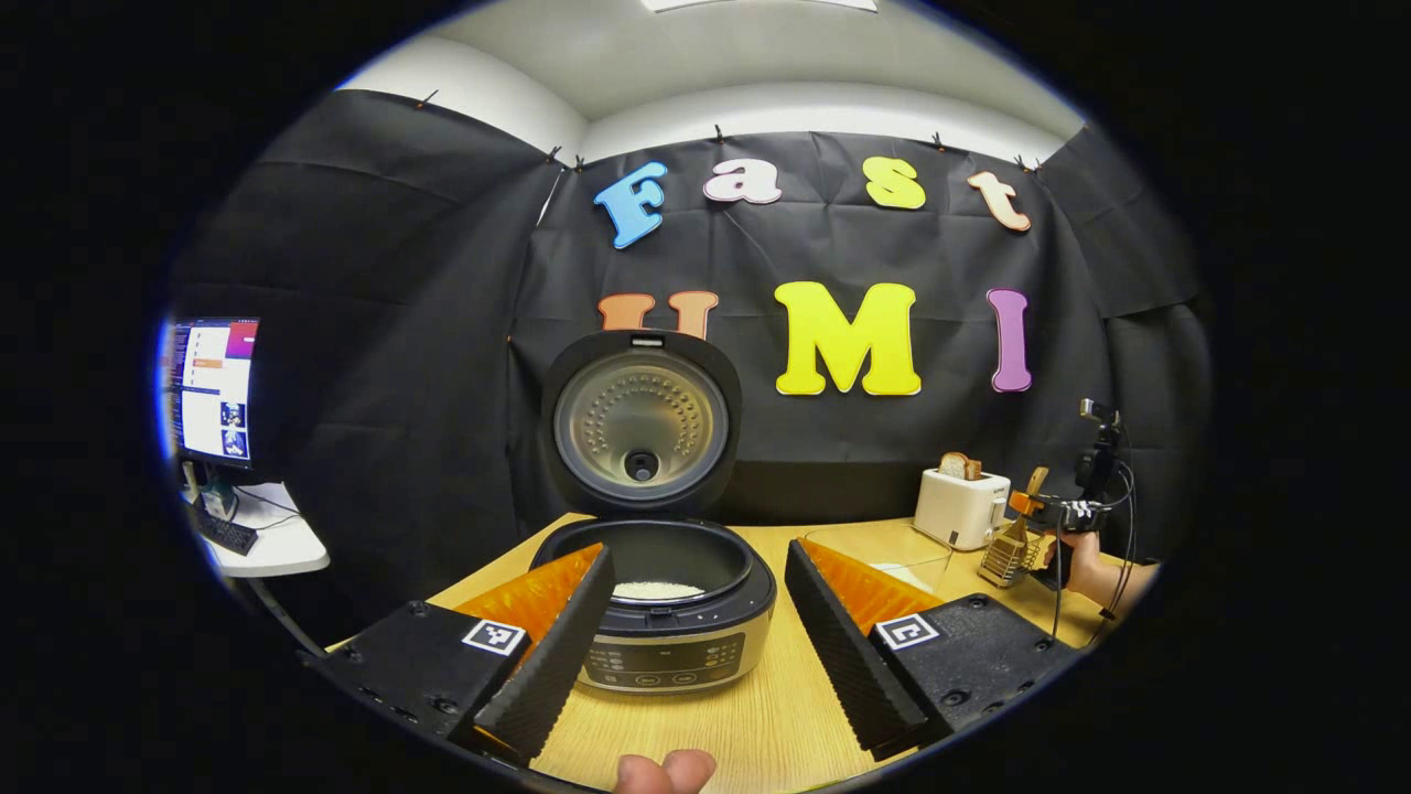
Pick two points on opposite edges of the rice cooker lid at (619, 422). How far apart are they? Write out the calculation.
Real size ~ 21.9 cm
Edges: (541, 422), (739, 422)
Size in the image = 739 - 541 = 198 px
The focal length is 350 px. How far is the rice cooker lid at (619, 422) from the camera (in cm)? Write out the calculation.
Depth = focal length * real size / size in the image = 350 * 21.9 / 198 = 38.7 cm
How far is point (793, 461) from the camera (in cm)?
75.5
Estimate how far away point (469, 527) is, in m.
0.730
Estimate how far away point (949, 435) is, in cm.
66.2
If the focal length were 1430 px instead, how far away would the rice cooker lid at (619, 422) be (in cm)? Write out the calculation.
Depth = focal length * real size / size in the image = 1430 * 21.9 / 198 = 158.2 cm
